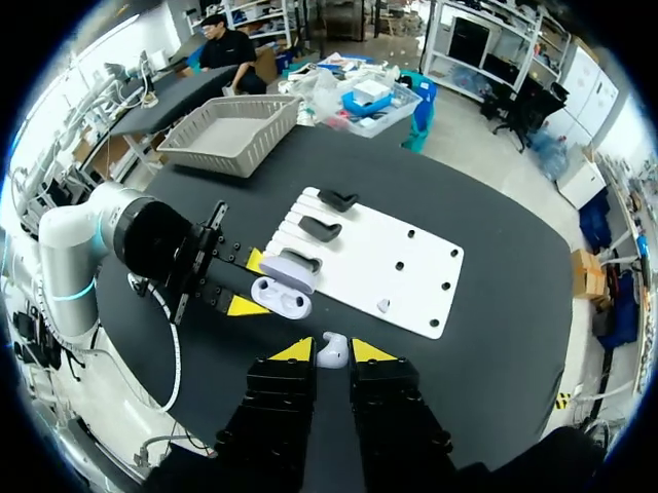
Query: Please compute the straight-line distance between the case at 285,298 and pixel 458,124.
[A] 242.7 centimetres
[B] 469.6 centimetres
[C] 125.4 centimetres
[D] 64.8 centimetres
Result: [A] 242.7 centimetres
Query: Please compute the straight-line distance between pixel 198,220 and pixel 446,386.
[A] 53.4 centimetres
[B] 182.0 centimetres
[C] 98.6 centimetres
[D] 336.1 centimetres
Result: [A] 53.4 centimetres
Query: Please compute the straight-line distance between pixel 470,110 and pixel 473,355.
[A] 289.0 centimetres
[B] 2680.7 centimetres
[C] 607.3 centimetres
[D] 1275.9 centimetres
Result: [A] 289.0 centimetres
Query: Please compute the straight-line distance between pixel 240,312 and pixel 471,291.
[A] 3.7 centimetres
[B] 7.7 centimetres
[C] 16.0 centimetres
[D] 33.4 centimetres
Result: [D] 33.4 centimetres
